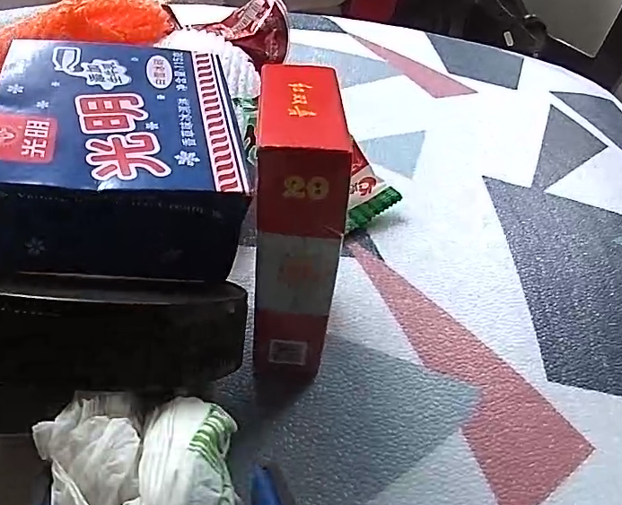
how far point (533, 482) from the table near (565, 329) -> approx. 8.1cm
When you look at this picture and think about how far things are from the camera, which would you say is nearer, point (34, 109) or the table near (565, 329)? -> point (34, 109)
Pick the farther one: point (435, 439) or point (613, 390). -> point (613, 390)
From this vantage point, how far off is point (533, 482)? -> approx. 17.0cm
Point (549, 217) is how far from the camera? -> approx. 29.2cm
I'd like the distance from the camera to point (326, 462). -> approx. 16.6cm
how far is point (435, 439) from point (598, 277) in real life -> approx. 14.5cm
